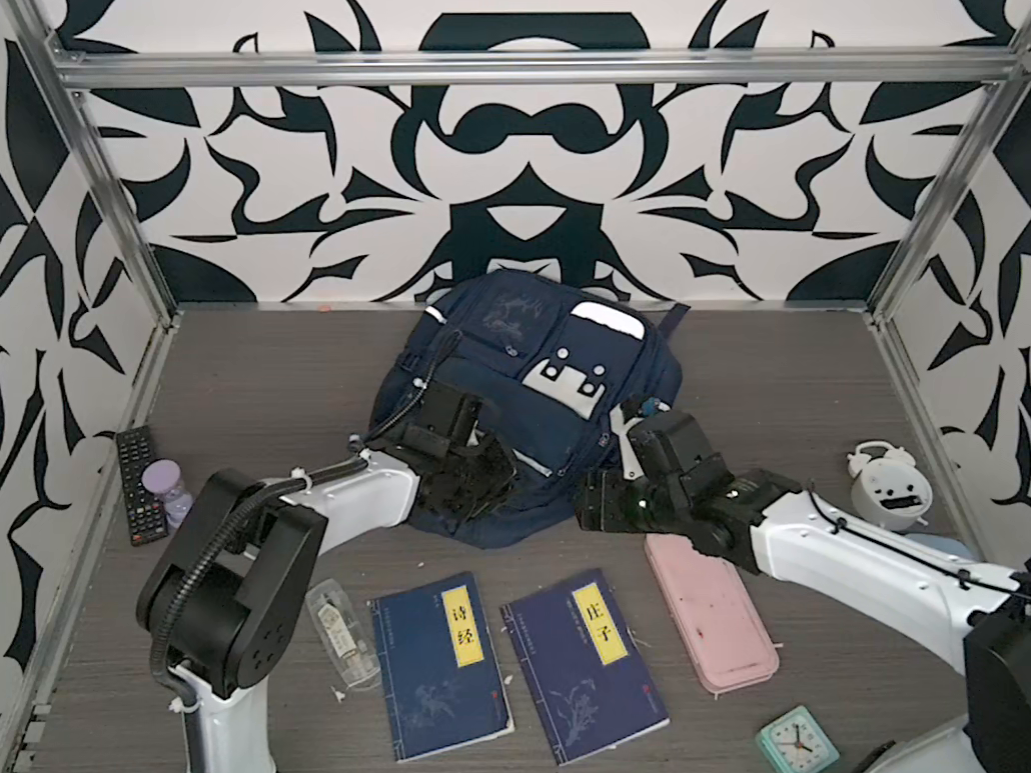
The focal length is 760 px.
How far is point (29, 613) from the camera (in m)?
0.94
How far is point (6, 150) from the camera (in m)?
0.89
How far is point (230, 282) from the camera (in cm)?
124.2
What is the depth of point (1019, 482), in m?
0.97
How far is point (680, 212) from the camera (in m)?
1.16
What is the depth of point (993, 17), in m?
0.93
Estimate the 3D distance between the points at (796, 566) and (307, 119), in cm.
82.7
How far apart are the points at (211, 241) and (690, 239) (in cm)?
75.5
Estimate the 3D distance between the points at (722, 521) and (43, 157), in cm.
97.1
